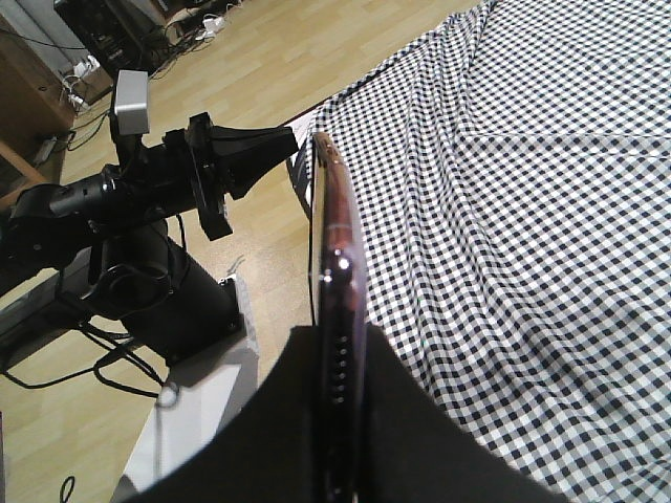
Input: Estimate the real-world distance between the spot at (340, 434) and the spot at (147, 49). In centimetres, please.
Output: 375.7 centimetres
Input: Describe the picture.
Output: A black robot arm and a dark gripper reach over a surface with a black-and-white checkered cloth, with a light wooden floor and some cables behind.
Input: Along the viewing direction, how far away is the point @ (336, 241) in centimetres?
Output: 10.6 centimetres
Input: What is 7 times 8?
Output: 7 times 8 is 56.
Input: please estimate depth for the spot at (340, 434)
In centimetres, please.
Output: 9.9 centimetres
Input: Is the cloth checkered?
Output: Yes, the cloth has a black-and-white checkered pattern.
